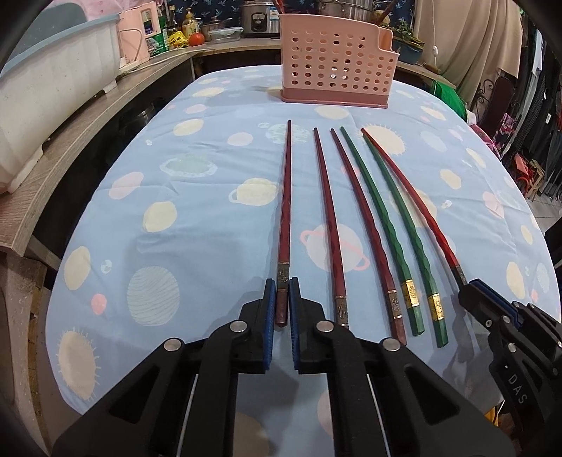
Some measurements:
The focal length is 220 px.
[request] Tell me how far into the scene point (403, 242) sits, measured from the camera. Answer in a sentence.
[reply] That's 6.1 inches.
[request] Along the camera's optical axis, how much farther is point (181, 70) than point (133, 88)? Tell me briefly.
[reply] 11.3 inches farther.
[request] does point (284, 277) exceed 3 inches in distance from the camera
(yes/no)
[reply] Yes.
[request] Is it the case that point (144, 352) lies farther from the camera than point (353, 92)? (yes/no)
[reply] No.
